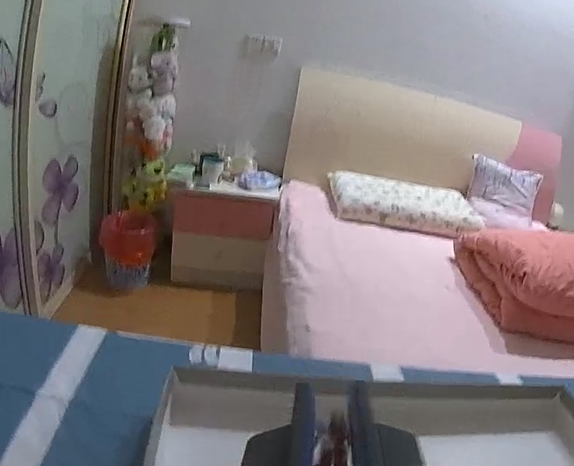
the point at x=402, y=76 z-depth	205.6 cm
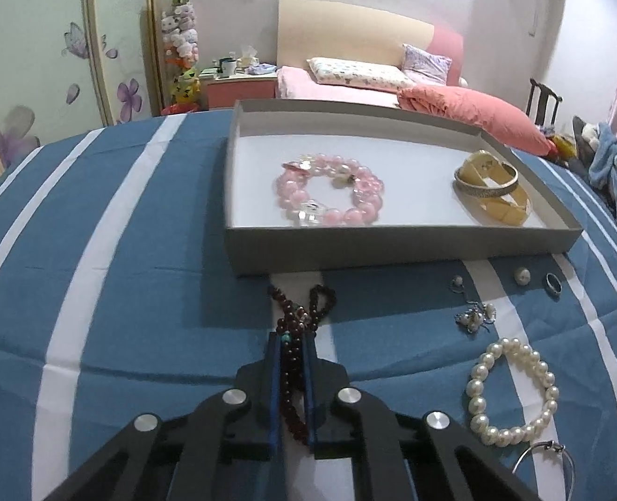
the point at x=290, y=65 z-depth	174.8 cm
